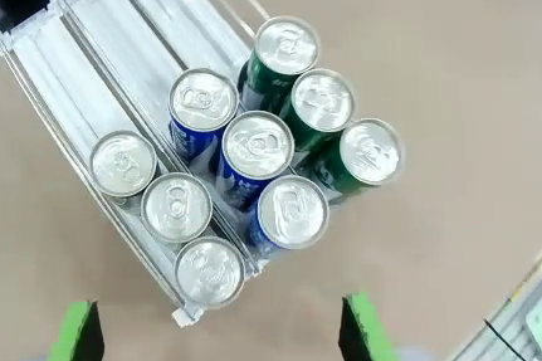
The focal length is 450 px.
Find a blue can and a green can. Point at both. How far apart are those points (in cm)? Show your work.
Blue can: pixel (201, 94), depth ≈ 33.1 cm
Green can: pixel (364, 160), depth ≈ 32.4 cm
Difference in the image plane ≈ 12.9 cm
Depth difference = 33.1 - 32.4 = 0.7 cm
Total distance = sqrt(difference in the image plane^2 + depth difference^2) = sqrt(12.9^2 + 0.7^2) = 12.9 cm
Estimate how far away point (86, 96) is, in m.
0.464
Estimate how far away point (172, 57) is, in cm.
48.2
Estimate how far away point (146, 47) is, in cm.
48.1
